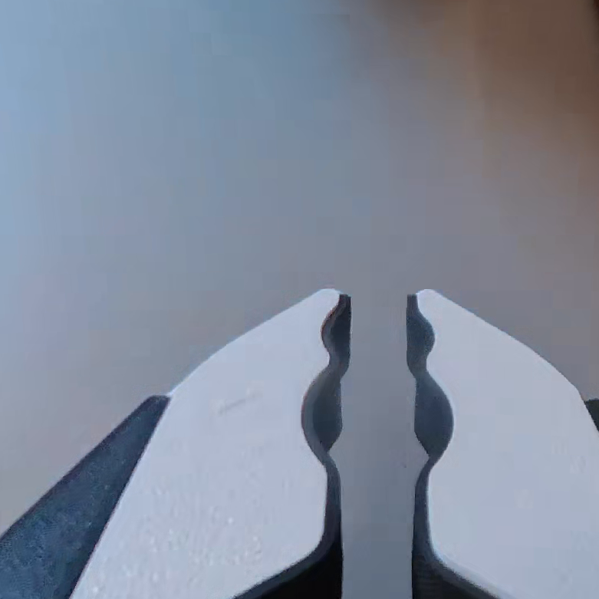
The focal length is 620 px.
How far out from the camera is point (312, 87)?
0.755 feet

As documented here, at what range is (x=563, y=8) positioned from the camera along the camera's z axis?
0.835 ft

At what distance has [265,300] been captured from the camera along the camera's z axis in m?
0.199

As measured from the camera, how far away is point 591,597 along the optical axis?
0.061 m

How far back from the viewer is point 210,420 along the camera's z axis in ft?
0.303

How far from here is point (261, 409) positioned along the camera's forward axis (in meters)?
0.094

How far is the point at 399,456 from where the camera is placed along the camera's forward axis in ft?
0.600
